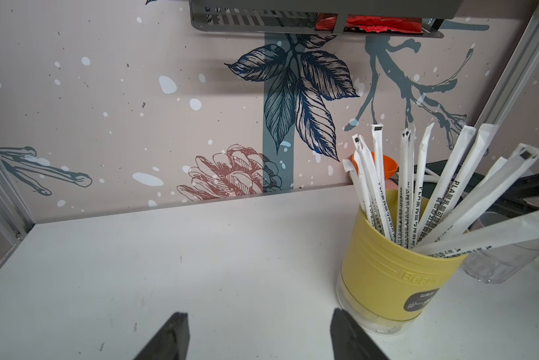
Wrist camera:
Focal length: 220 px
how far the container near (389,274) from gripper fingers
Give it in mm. Distance is 206mm.
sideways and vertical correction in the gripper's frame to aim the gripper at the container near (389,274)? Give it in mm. The gripper should go 141mm to the right and 95mm down.
